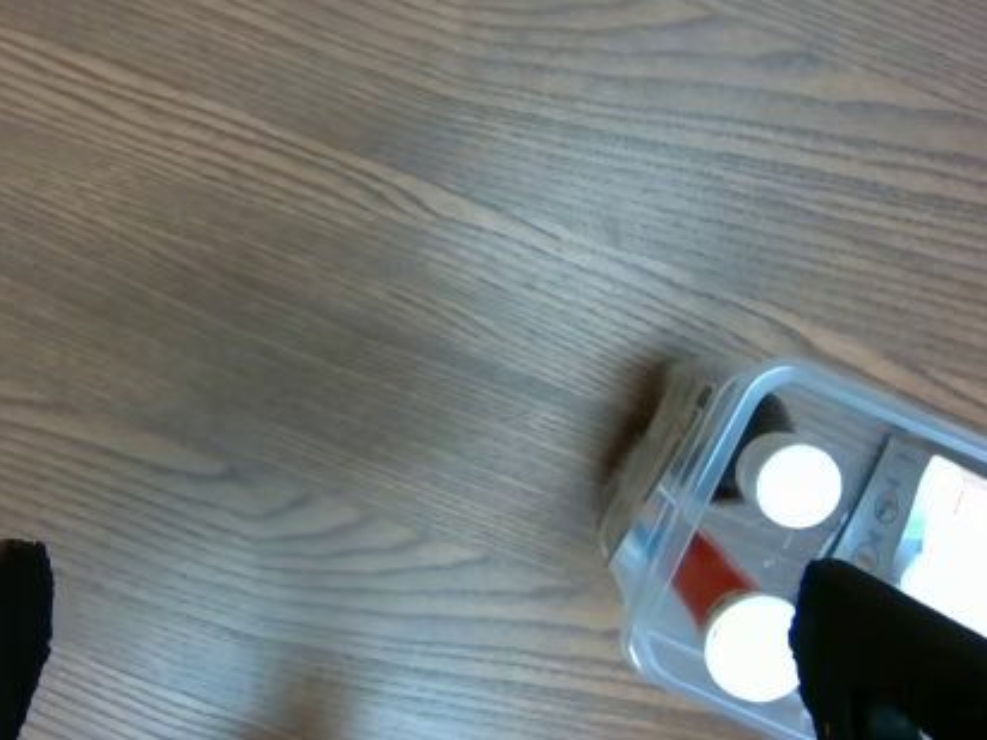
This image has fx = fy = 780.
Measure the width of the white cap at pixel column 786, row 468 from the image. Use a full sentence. The white cap at pixel column 786, row 468 measures 3.5 cm across.
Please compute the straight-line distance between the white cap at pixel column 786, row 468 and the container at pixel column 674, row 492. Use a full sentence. The direct distance between the white cap at pixel column 786, row 468 and the container at pixel column 674, row 492 works out to 4.6 cm.
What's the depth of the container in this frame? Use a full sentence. In this image, the depth of the container is roughly 29.7 cm.
